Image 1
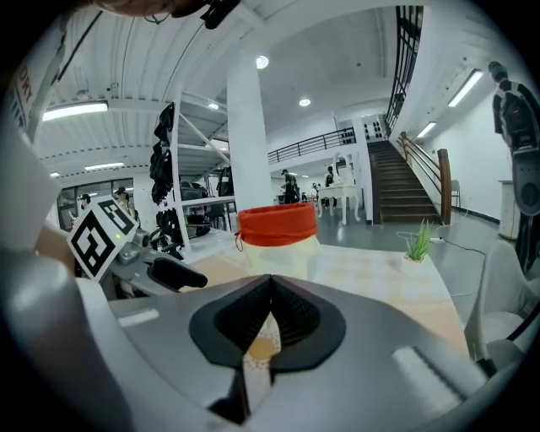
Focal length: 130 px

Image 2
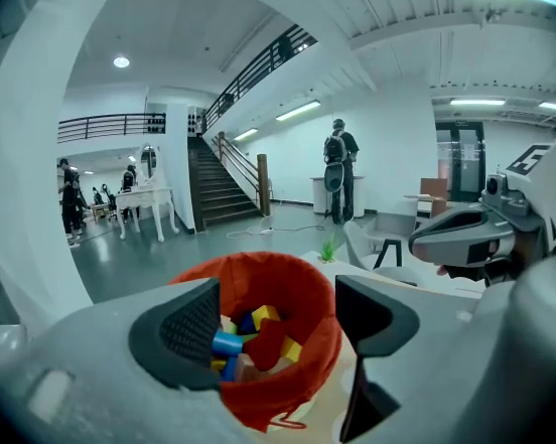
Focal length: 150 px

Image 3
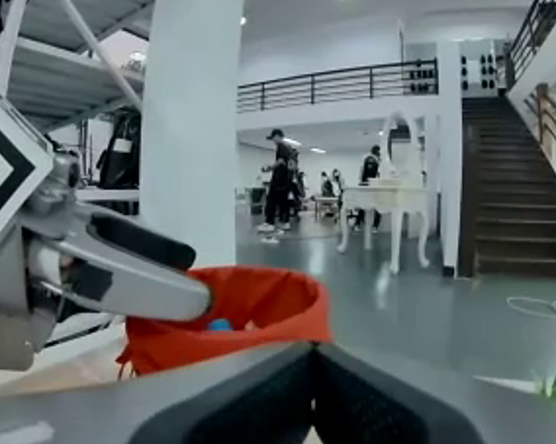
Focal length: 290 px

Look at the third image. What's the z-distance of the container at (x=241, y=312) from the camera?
0.35 m
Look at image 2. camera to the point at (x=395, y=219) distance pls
2.36 m
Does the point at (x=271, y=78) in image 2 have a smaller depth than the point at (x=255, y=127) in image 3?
yes
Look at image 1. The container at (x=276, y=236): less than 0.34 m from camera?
yes
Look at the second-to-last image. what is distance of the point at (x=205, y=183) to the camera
3.34 m
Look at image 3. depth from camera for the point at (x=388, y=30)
5.66 m
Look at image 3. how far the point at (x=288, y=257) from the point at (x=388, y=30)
5.86 m
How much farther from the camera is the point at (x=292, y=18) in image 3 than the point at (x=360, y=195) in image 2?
3.63 m
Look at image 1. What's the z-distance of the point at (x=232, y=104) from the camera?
0.91 m
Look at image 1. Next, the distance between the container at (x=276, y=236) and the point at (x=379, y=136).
7.94 m
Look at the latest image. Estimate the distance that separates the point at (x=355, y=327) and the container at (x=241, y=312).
1.45 m
